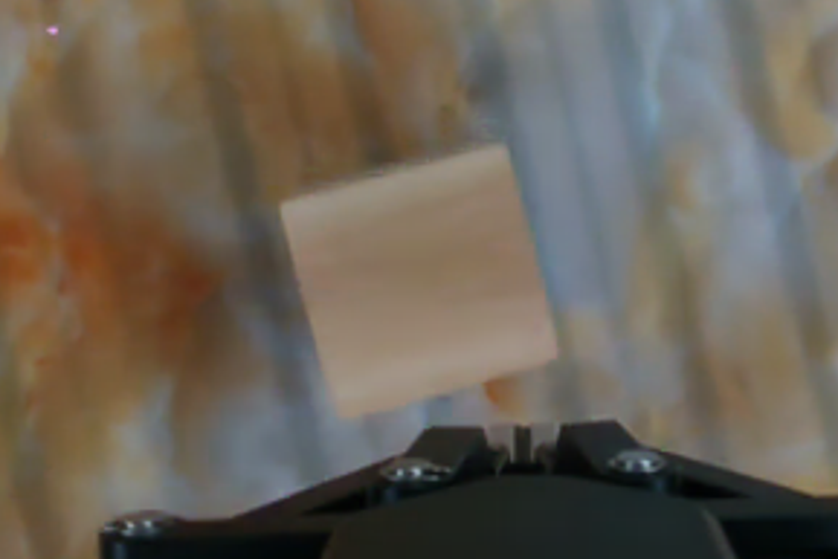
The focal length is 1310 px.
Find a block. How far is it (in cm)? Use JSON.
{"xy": [416, 265], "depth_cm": 34.0}
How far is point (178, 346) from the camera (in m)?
0.392
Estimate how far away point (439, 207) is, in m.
0.340
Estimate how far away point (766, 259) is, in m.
0.411
